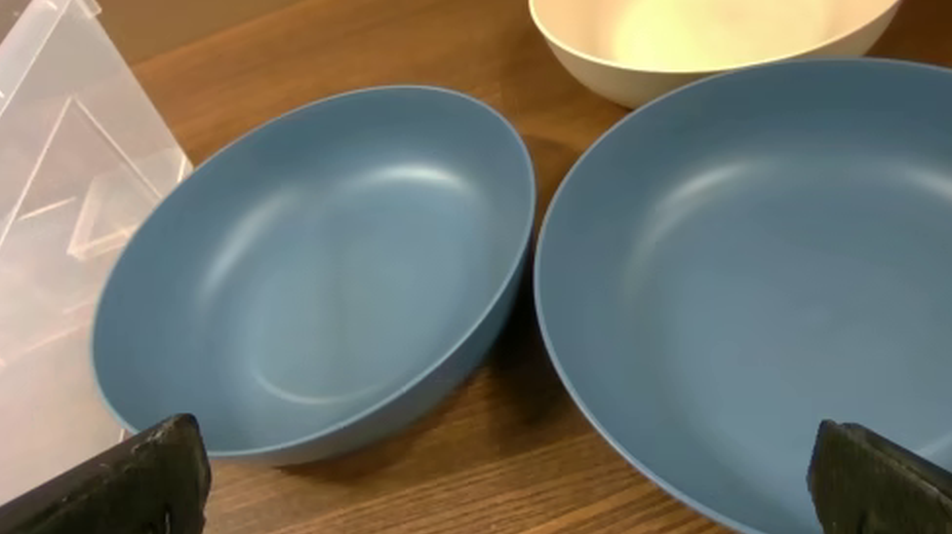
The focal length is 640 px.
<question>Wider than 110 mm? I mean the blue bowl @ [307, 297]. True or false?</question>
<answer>true</answer>
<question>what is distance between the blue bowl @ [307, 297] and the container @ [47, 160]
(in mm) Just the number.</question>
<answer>127</answer>
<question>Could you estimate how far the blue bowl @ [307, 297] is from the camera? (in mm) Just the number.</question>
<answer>311</answer>
